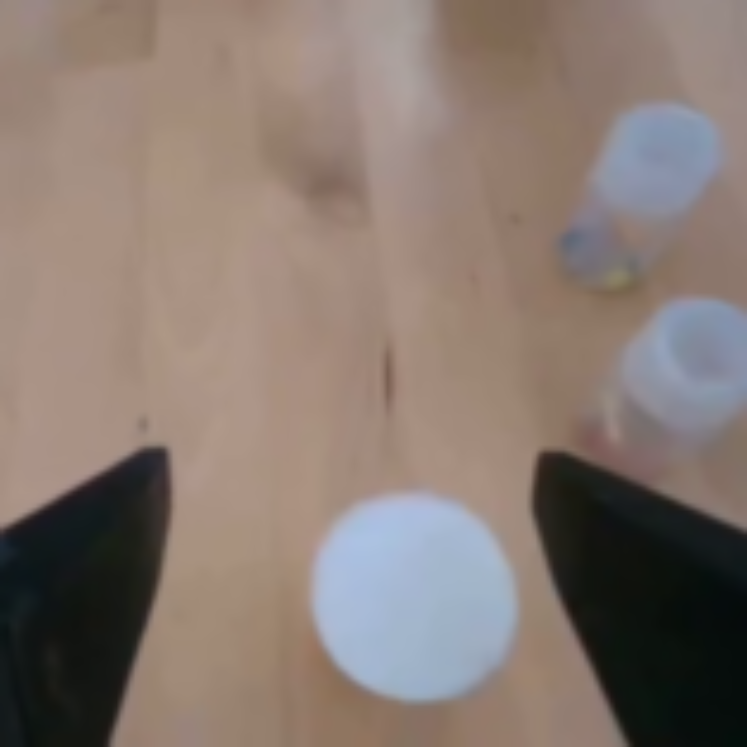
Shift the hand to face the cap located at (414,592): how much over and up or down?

The end effector points straight at the cap located at (414,592) after shifting 1.7 cm to the right and 4.1 cm down.

